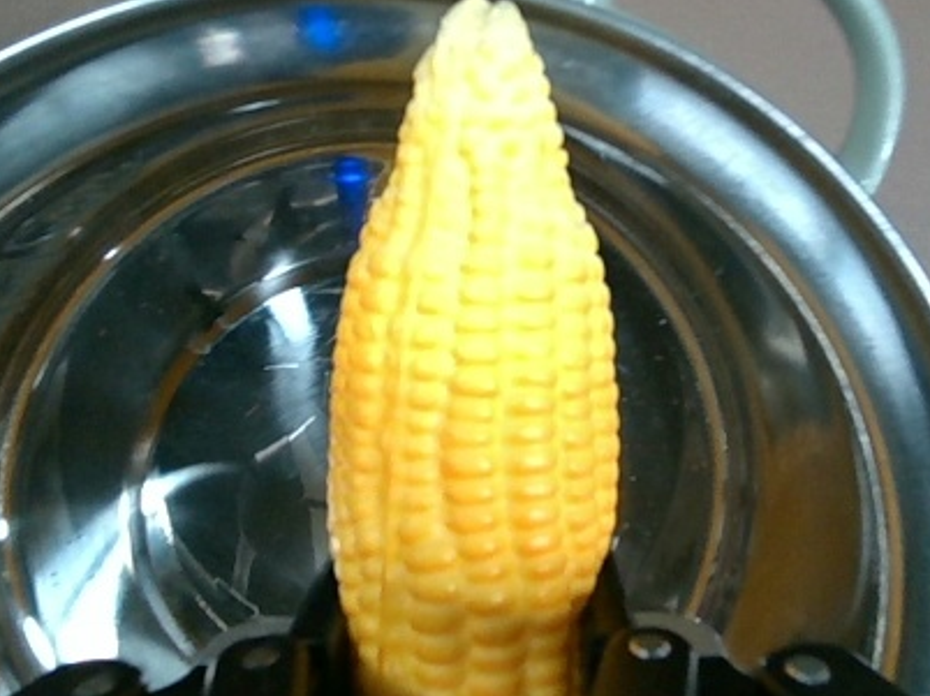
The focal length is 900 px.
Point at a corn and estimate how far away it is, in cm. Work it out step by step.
Location: (475, 380)
Opposite edges: (331, 395), (616, 395)
Span in pixels = 616 - 331 = 285 px
Physical span ≈ 4.1 cm
Distance = focal length × physical span / span in pixels = 900 × 4.1 / 285 = 12.9 cm
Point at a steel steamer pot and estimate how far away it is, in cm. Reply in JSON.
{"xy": [70, 274], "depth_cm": 18.7}
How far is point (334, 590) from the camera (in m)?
0.134
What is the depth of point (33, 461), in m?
0.204
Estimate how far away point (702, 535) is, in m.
0.220
